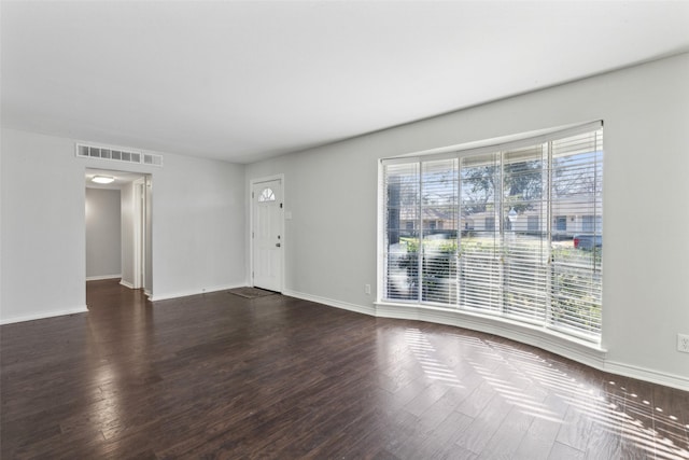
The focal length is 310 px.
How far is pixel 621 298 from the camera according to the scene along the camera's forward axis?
2633 millimetres

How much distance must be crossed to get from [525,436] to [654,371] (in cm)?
153

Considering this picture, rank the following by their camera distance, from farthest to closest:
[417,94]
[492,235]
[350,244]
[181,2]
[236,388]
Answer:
[350,244], [492,235], [417,94], [236,388], [181,2]

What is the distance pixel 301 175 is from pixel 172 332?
3.05m

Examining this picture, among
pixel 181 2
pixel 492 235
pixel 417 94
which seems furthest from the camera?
pixel 492 235

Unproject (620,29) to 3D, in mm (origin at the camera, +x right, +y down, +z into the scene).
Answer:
(1867, -1354, 2080)

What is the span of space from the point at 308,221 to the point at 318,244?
45 centimetres

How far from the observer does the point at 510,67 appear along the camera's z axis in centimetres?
256

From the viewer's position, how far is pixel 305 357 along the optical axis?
301 cm

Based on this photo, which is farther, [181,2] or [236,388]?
[236,388]

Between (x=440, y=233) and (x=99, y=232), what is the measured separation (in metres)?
8.10

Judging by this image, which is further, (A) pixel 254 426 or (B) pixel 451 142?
(B) pixel 451 142

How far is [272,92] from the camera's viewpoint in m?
2.98

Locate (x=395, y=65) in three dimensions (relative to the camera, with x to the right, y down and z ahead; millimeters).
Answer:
(415, -1336, 2496)

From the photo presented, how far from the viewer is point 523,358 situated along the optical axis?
295 cm

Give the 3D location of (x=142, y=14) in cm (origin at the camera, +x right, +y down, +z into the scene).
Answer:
(-123, -131, 188)

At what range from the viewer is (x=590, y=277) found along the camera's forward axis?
2.87m

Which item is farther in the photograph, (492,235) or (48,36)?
(492,235)

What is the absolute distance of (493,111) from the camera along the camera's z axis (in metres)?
3.30

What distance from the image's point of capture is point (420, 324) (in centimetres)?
395

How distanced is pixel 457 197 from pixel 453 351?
1.84 meters

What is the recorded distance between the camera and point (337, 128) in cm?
413

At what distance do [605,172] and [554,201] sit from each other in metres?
0.48
